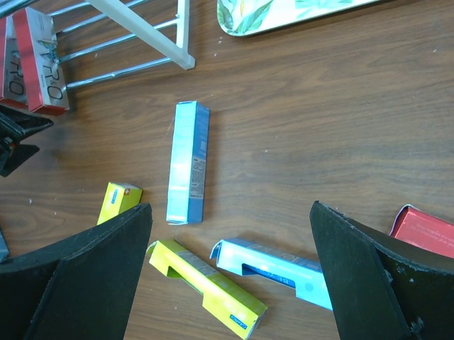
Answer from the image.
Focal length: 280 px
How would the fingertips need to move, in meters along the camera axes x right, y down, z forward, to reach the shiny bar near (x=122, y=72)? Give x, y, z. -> (-0.181, -0.187, 0.309)
